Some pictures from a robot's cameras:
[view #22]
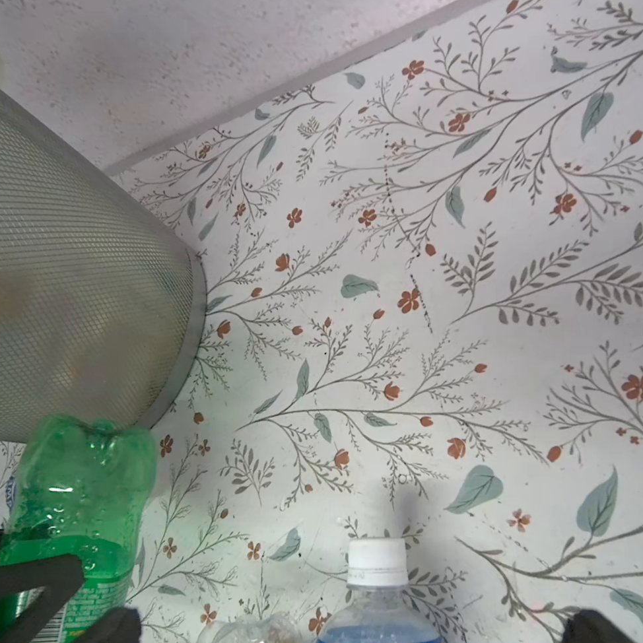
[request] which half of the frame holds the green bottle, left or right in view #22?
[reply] left
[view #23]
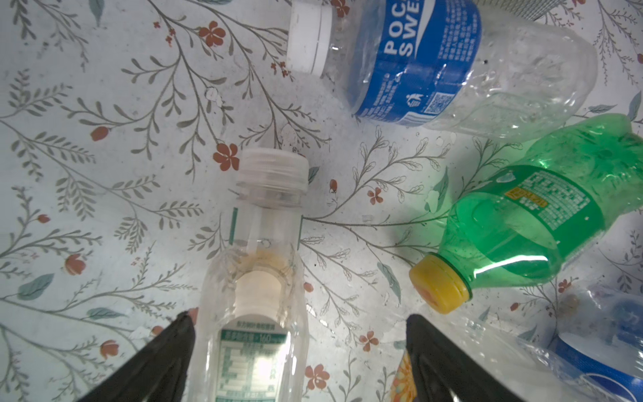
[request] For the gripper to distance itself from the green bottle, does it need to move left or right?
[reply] left
